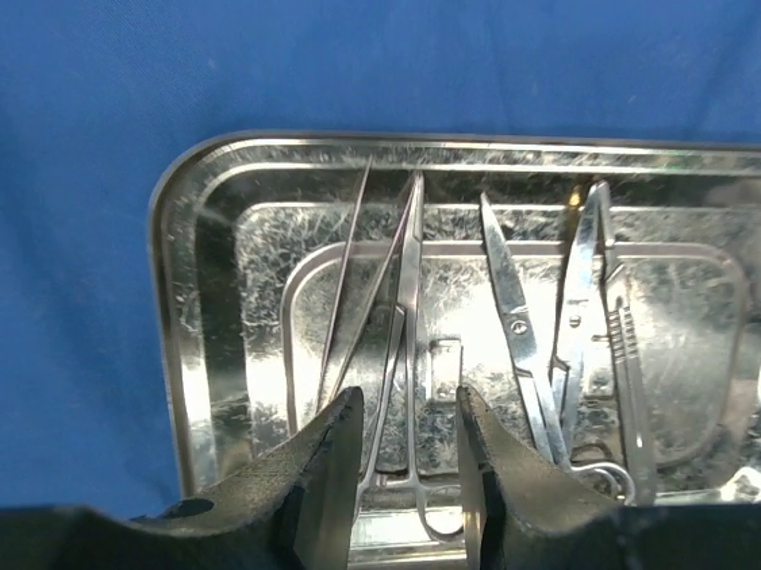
Let me know the depth of the tray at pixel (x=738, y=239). Answer in a sentence.
In camera coordinates, the tray has a depth of 7.5 inches.
How far should you strafe to line up with the tray? Answer in a sentence.
For the fingers to line up with the tray, the hand should shift 4.6 inches to the right.
